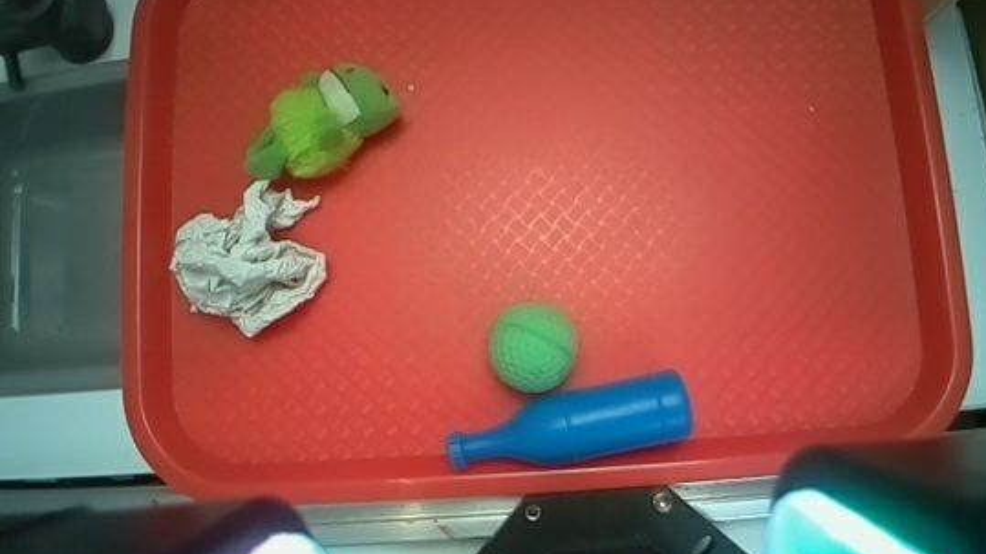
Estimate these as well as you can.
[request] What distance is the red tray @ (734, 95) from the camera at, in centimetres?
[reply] 30.4
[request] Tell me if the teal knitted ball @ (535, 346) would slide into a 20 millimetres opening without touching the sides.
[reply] No.
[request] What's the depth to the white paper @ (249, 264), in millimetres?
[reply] 275
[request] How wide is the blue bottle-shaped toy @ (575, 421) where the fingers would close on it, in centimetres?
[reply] 3.2
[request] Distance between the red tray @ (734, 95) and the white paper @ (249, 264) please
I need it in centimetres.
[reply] 25.0
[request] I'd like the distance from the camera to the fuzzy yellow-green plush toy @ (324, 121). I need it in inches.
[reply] 10.7
